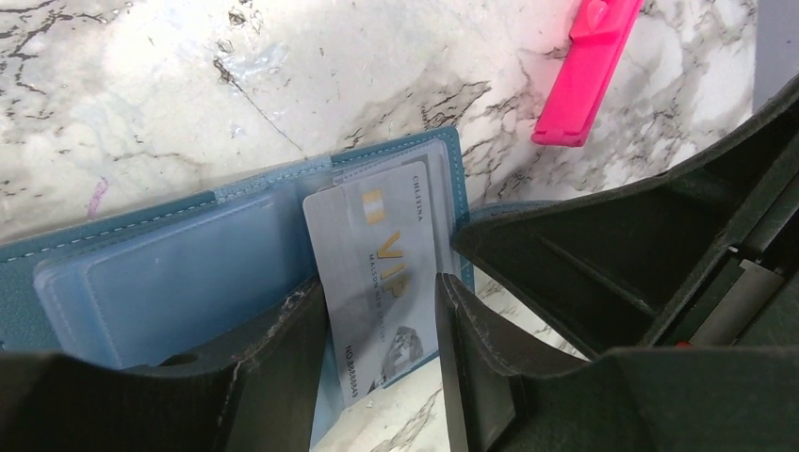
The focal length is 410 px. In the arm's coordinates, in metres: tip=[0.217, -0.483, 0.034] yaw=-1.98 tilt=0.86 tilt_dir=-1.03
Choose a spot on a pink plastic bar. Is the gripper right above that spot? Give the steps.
Pink plastic bar: at (567, 103)
Spot straight below the gripper: (375, 278)
Gap right in the image: about 0.105 m
Gap up in the image: about 0.069 m
Image right, in the arm's axes = (cos(yaw), sin(yaw)) = (cos(-1.98), sin(-1.98)) = (-0.398, -0.917)
Image up, in the arm's axes = (-sin(yaw), cos(yaw)) = (0.917, -0.398)
Move = gap right * image right + gap up * image up = 0.105 * (-0.398, -0.917) + 0.069 * (0.917, -0.398) = (0.021, -0.124) m
New position = tip + move = (0.217, -0.483) + (0.021, -0.124) = (0.238, -0.607) m
Length of the move = sqrt(0.021^2 + (-0.124)^2) = 0.126 m
Lined up (within 0.02 m)? 0.126 >= 0.02, so no
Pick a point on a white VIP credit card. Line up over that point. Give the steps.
White VIP credit card: at (367, 217)
Spot straight below the gripper: (375, 278)
Gap right in the image: about -0.003 m
Gap up in the image: about 0.024 m
Image right, in the arm's axes = (cos(yaw), sin(yaw)) = (cos(-1.98), sin(-1.98)) = (-0.398, -0.917)
Image up, in the arm's axes = (-sin(yaw), cos(yaw)) = (0.917, -0.398)
Move = gap right * image right + gap up * image up = -0.003 * (-0.398, -0.917) + 0.024 * (0.917, -0.398) = (0.023, -0.007) m
New position = tip + move = (0.217, -0.483) + (0.023, -0.007) = (0.240, -0.490) m
Length of the move = sqrt(0.023^2 + (-0.007)^2) = 0.024 m
Lined up before moving (within 0.02 m)? 0.024 >= 0.02, so no
